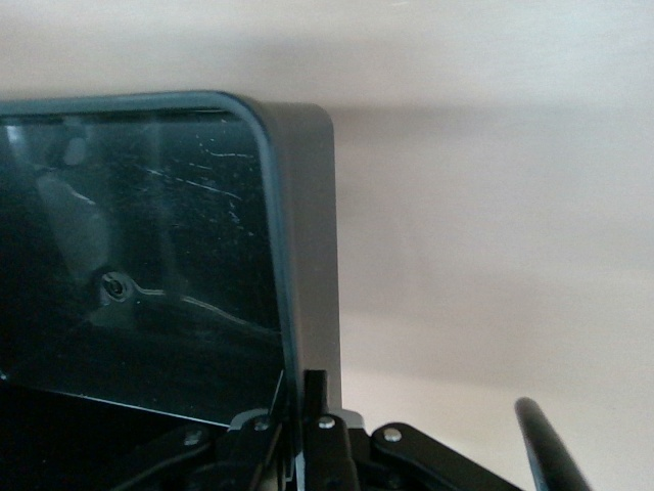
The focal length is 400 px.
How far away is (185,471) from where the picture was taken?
10.2 cm

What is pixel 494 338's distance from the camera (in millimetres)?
368

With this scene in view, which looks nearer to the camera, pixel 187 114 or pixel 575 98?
pixel 187 114

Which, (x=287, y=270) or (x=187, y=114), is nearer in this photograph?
(x=287, y=270)

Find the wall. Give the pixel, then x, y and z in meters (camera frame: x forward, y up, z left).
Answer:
[302,256], at (0.124, -0.003, 0.008)

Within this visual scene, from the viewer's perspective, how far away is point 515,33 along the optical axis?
0.260m

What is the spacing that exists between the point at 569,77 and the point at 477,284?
173 millimetres

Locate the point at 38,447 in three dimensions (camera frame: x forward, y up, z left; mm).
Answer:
(246, -126, 183)

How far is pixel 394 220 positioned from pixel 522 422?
0.175 metres

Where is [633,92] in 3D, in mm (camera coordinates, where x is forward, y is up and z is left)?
(260, 102, -201)

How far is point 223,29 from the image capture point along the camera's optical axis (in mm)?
300

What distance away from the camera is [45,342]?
289 millimetres

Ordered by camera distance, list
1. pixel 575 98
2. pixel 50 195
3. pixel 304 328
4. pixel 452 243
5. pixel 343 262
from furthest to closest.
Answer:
pixel 343 262 → pixel 452 243 → pixel 575 98 → pixel 50 195 → pixel 304 328

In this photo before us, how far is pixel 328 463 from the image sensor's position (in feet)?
0.301

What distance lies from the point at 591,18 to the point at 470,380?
0.316m

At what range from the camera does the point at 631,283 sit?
0.317 m

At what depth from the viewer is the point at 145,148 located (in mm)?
212

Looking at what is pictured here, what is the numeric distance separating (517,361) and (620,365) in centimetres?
8.5
